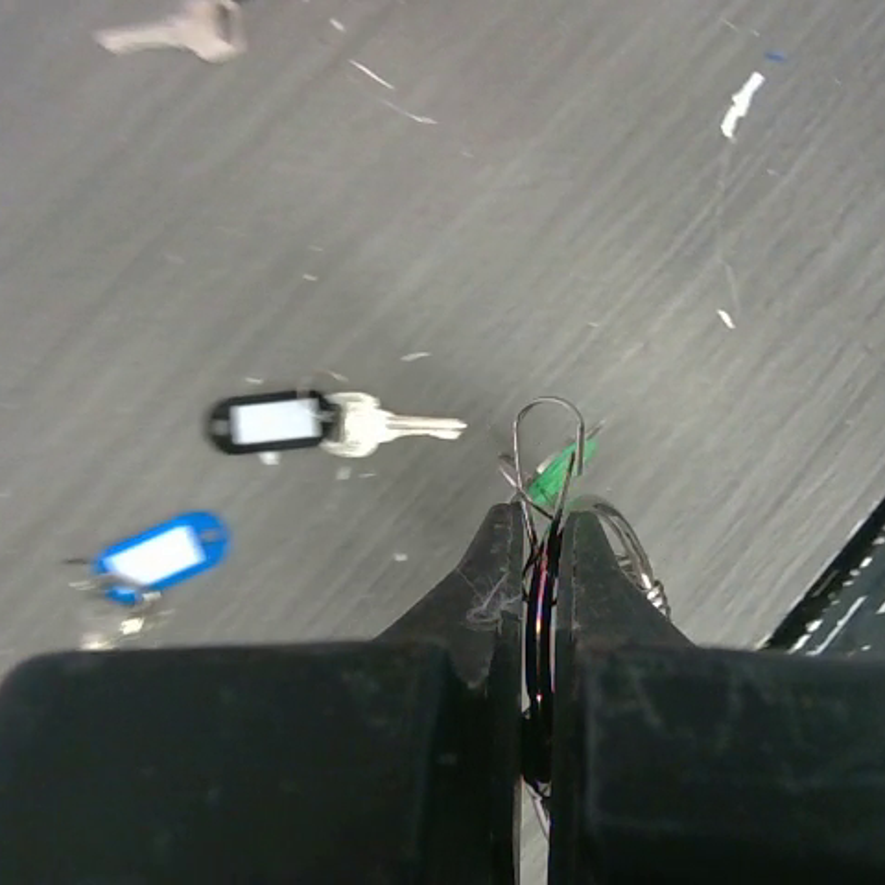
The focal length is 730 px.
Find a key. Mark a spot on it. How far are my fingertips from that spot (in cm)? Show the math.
Where the fingertips would meet: pixel (537, 528), depth ≈ 14.9 cm
Key: pixel (365, 424), depth ≈ 27.2 cm
Forward = object depth − fingertip depth = 27.2 − 14.9 = 12.3 cm
Right of the fingertips ≈ -6.7 cm
Down from the fingertips ≈ -2.5 cm
Total distance = √(forward² + right² + down²) = √(12.3² + (-6.7)² + (-2.5)²) = 14.2 cm
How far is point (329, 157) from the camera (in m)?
0.281
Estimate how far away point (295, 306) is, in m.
0.275
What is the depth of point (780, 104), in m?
0.300
